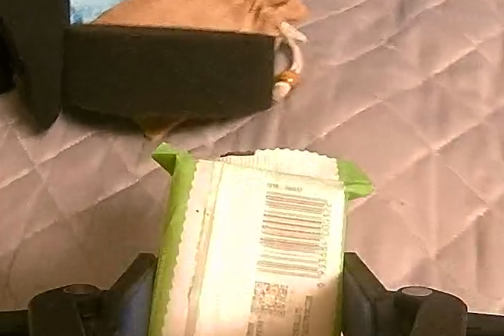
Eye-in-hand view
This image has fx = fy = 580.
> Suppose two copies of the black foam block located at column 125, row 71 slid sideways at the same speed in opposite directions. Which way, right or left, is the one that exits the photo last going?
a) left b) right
b
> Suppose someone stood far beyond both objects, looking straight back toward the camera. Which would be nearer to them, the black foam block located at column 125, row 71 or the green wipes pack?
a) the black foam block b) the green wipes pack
a
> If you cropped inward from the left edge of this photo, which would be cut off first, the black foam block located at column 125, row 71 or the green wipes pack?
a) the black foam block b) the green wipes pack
a
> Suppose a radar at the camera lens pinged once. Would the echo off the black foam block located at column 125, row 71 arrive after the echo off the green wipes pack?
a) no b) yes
b
